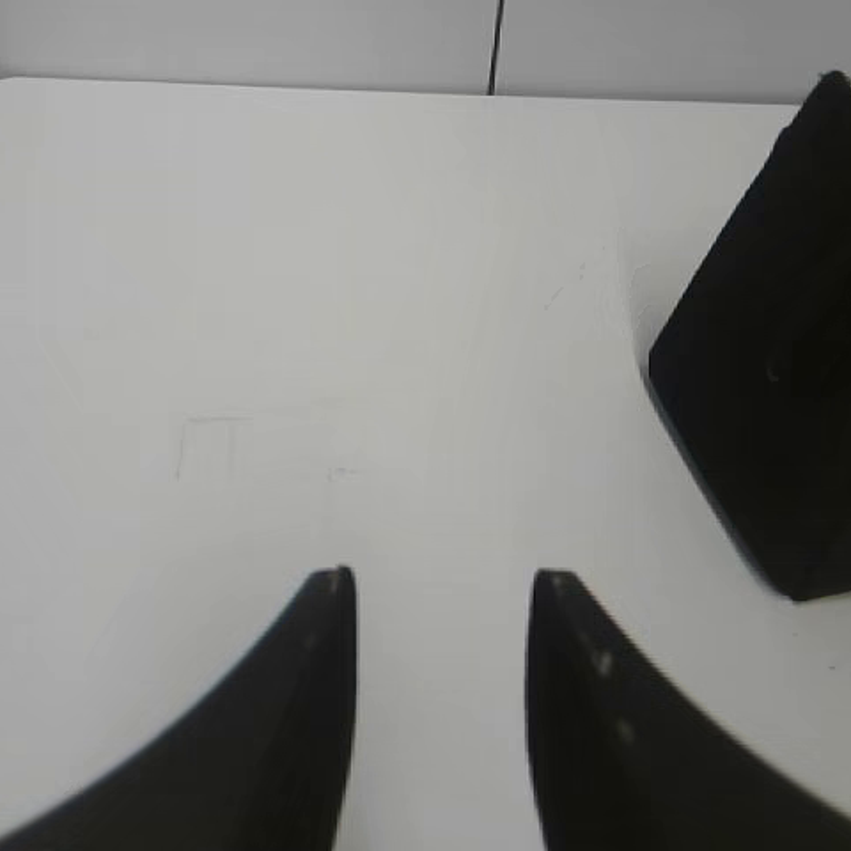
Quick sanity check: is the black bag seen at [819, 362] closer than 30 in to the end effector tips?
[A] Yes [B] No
[A]
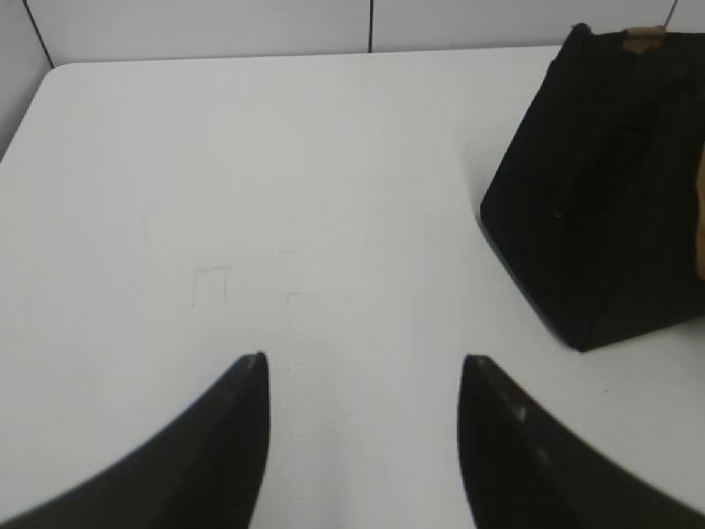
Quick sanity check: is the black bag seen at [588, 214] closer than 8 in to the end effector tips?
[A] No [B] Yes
[A]
